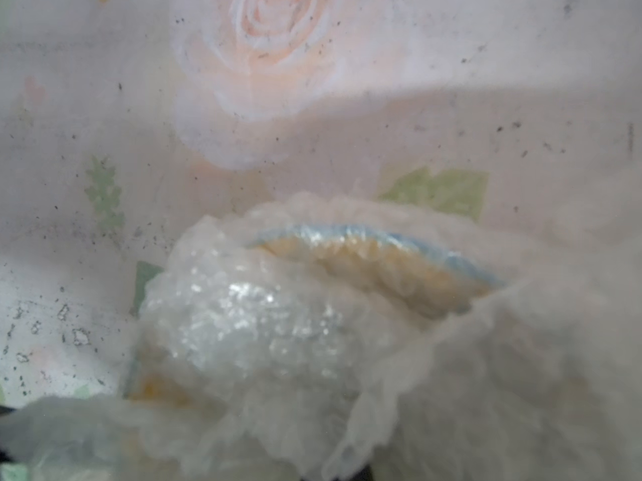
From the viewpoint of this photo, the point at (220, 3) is 130 mm away.
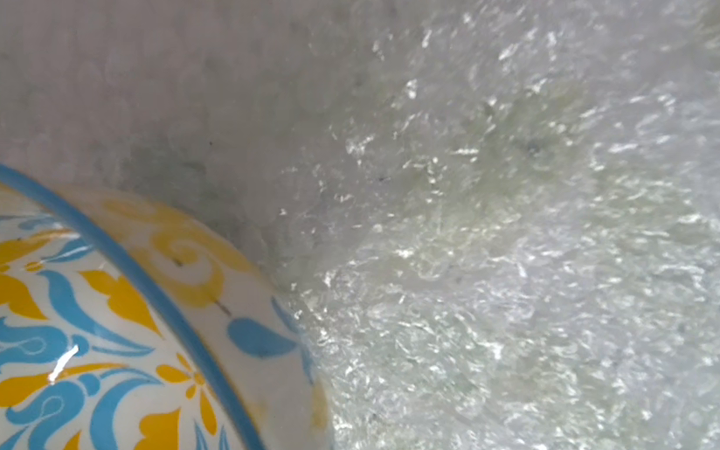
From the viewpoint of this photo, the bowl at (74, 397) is 144 mm away.
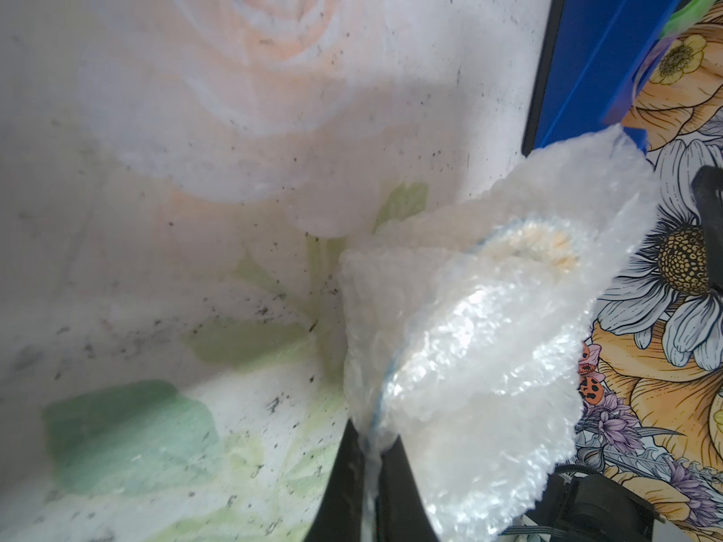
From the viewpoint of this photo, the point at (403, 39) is 108 mm away.
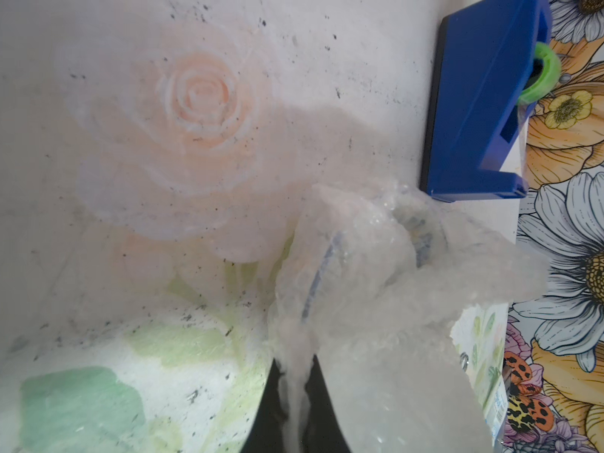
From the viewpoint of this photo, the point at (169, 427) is 114 mm away.
